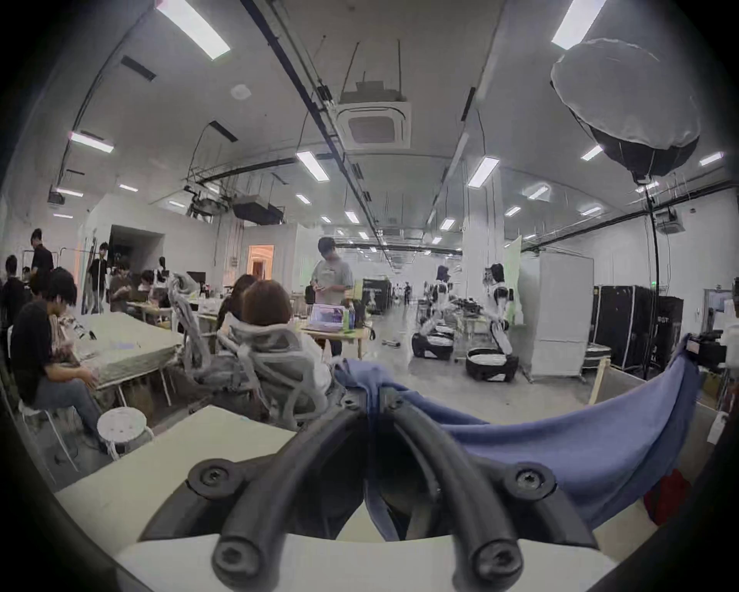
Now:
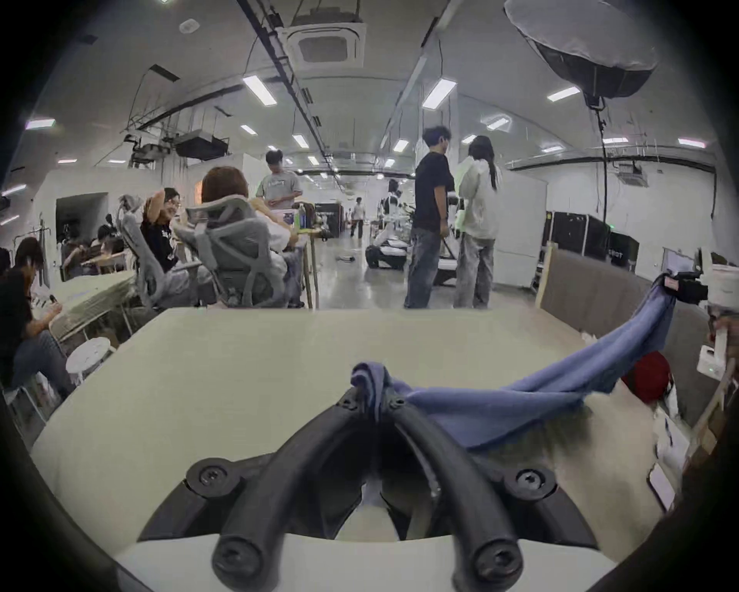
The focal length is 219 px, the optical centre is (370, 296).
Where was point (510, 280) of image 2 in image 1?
[557, 370]
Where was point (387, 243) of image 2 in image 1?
[434, 331]
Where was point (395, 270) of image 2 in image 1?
[441, 360]
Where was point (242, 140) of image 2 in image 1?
[297, 208]
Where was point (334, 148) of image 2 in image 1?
[384, 223]
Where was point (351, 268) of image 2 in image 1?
[397, 354]
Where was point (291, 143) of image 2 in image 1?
[343, 217]
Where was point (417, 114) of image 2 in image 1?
[463, 191]
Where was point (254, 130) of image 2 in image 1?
[308, 200]
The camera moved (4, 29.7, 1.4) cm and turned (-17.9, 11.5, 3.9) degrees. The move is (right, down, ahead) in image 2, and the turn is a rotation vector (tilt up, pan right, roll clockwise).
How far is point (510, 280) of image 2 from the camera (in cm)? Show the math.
Match in image 1: (557, 370)
Lens distortion: too large to triangulate
Depth ≈ 295.0 cm
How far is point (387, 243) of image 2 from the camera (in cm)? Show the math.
Match in image 1: (434, 331)
Lens distortion: small
Without the rotation = (434, 331) rotated by (17.9, -11.5, -3.9) degrees = (388, 259)
Disparity in y = 259 - 243 = 16 px
Pixels from centre = 259 - 296 = -37 px
Depth = (focal length · move down - pixels from centre · move ahead) / disparity = (219 · 29.7 - (-37) · 1.4) / 16 = (6504.3 - (-51.8)) / 16 = 6556.1 / 16 = 409.8 cm
